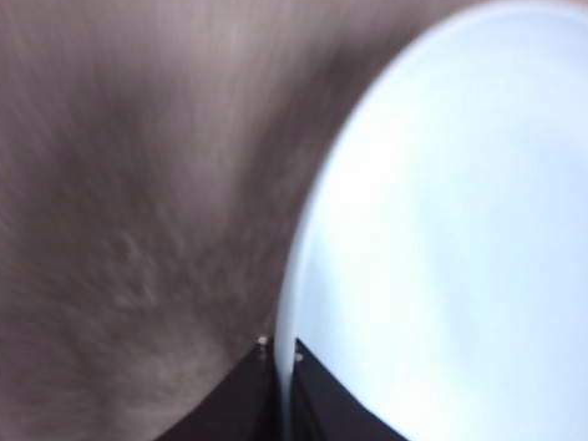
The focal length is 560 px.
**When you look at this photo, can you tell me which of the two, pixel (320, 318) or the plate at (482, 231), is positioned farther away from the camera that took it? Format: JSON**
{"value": "plate at (482, 231)"}

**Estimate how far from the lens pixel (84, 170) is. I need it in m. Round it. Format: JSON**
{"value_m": 0.18}

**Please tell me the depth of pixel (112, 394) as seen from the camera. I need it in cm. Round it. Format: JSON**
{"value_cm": 17}

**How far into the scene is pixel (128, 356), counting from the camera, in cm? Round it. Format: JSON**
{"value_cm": 17}

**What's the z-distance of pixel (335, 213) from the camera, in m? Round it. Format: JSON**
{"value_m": 0.15}

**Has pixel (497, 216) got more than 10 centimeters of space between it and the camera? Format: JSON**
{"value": true}

